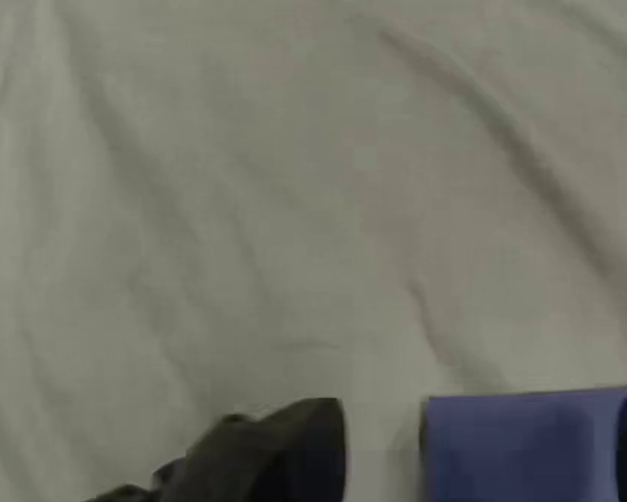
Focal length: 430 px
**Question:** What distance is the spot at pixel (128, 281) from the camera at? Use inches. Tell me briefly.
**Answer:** 6.9 inches, roughly.

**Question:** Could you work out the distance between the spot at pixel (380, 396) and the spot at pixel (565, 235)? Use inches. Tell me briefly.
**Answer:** About 3.5 inches, straight-line.

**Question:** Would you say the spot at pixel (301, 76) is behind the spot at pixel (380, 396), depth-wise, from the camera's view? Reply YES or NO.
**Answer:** YES

